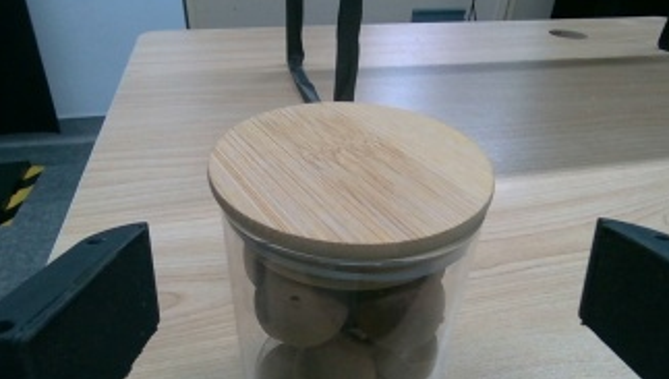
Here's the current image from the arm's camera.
What is the depth value of the jar seen at (351, 280) (cm)? No need to be exact. Answer null if you can't see it.
Answer: 9
i need the depth for the point at (566, 168)
[cm] No need to be exact.
Answer: 28
In the actual world, the point at (525, 259) is how far from the point at (313, 208) (cm)? No need to be exact.
Answer: 14
